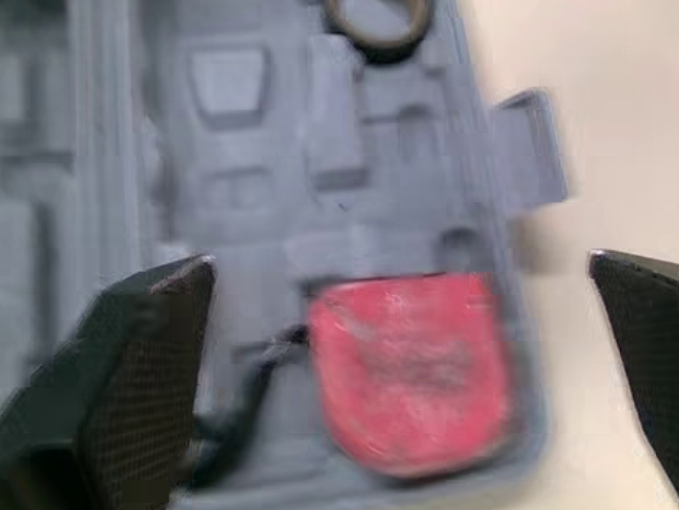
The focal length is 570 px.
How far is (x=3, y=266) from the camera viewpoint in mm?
174

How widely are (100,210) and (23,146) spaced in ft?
0.137

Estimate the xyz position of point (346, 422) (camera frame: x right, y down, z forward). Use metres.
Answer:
(0.002, 0.050, 0.172)

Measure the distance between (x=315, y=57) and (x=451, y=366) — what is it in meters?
0.120

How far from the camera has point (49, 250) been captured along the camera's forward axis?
17.8 cm

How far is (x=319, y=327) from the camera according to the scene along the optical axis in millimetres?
180

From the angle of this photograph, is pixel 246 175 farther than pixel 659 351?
Yes

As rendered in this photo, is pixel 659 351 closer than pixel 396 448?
Yes

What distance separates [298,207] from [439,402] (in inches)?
3.13

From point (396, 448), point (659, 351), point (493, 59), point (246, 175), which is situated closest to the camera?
point (659, 351)

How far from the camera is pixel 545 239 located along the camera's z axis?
214 mm

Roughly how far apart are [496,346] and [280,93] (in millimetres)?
116

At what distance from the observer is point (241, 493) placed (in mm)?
173

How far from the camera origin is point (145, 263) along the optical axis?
0.582 feet

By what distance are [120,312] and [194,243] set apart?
0.395ft

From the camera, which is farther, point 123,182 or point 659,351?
point 123,182

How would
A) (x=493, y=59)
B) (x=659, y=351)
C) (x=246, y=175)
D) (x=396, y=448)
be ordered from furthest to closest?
(x=493, y=59)
(x=246, y=175)
(x=396, y=448)
(x=659, y=351)

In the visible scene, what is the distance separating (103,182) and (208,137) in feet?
0.129

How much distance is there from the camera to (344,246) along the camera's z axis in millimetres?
193

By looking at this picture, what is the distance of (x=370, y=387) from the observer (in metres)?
0.176

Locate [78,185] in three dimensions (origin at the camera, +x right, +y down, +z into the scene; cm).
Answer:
(-8.1, -2.2, 17.8)

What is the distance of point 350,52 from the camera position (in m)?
0.210

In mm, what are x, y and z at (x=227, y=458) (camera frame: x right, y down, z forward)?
(-34, 62, 178)
